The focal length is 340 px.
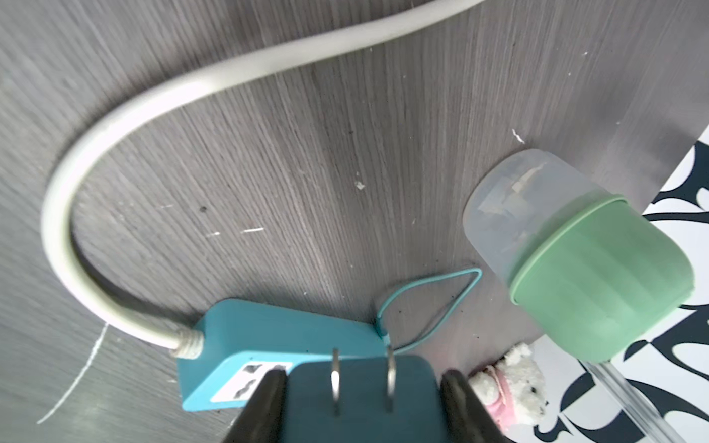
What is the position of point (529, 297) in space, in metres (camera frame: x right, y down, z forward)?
(0.105, 0.042, 0.202)

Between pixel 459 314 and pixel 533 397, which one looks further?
pixel 533 397

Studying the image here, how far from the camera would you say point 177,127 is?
0.115 metres

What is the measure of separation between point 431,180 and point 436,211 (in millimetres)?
32

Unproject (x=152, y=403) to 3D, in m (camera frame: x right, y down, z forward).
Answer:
(-0.124, 0.104, 0.217)

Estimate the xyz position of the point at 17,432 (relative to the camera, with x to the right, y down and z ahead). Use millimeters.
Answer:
(-168, 98, 178)

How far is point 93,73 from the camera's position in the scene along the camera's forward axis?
0.094 m

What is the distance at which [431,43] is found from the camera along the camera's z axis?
0.139 m

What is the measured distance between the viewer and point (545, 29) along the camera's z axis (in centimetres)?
16.4

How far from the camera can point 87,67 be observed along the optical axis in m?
0.093

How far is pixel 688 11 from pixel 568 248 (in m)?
0.182

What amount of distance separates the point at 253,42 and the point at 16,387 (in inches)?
7.07

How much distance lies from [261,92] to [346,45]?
0.034 m

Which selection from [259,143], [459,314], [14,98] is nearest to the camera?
[14,98]

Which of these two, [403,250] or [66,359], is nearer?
[66,359]

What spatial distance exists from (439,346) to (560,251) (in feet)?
0.944

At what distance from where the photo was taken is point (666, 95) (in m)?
0.281

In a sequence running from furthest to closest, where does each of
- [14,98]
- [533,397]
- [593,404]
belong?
1. [593,404]
2. [533,397]
3. [14,98]

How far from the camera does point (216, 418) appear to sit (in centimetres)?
27.1

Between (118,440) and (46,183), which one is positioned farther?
(118,440)

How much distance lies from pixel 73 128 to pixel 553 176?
0.231 metres

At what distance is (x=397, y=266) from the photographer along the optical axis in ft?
0.829

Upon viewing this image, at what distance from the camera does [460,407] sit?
0.075 metres
